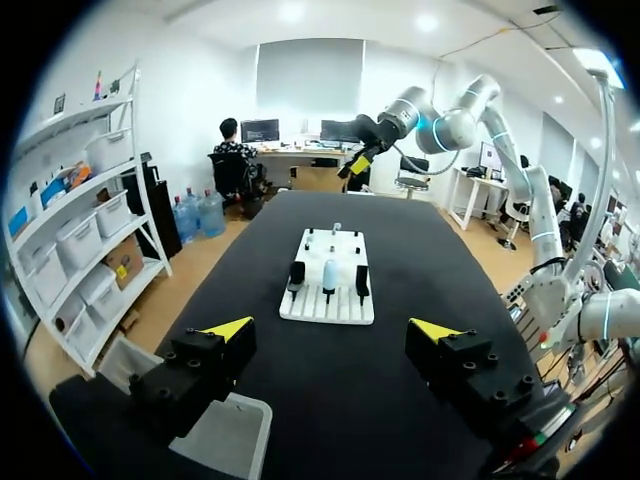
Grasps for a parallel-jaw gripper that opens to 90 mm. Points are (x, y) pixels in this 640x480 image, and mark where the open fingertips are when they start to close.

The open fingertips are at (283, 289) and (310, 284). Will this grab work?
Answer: Yes

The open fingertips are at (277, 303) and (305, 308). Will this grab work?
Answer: No

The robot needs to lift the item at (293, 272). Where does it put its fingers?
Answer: [[284, 284], [309, 287]]

